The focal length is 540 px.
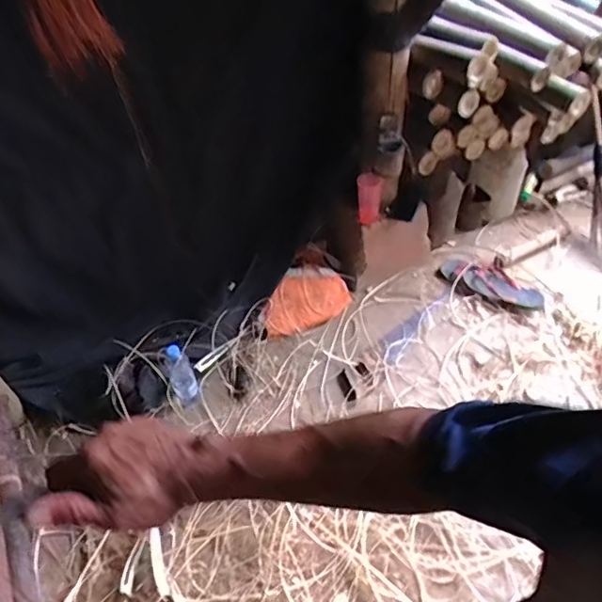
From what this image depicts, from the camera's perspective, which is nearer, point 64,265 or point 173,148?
point 64,265

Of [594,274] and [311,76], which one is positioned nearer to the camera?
[311,76]

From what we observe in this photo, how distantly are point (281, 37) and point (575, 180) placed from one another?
1.17 meters

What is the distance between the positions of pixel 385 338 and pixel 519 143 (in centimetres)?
71.2

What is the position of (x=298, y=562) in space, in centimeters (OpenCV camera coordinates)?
(-0.6, 61.2, 127.8)

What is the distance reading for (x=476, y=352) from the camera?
165.2 cm

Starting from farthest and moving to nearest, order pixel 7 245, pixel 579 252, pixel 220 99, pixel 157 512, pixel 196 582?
1. pixel 579 252
2. pixel 220 99
3. pixel 7 245
4. pixel 196 582
5. pixel 157 512

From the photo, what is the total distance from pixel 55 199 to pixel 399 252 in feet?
3.38

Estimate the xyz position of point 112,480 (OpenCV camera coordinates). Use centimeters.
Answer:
(-14.4, 13.7, 41.5)

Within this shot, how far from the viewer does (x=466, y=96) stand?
4.627ft

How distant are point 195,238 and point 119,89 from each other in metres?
0.60

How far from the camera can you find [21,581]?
115.2cm

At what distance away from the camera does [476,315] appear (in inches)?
67.84

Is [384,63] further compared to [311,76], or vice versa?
[311,76]

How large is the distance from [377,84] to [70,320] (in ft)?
3.56

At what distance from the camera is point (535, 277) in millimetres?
1778

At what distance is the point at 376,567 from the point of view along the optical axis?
4.181 ft

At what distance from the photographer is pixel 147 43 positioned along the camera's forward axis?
5.469 ft

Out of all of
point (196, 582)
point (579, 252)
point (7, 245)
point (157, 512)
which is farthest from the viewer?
point (579, 252)

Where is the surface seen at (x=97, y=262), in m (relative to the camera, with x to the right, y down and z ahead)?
(-0.574, -0.107, 1.535)

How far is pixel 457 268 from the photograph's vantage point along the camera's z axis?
1811 mm

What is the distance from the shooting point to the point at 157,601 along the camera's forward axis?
124.7cm

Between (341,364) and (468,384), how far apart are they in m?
0.37
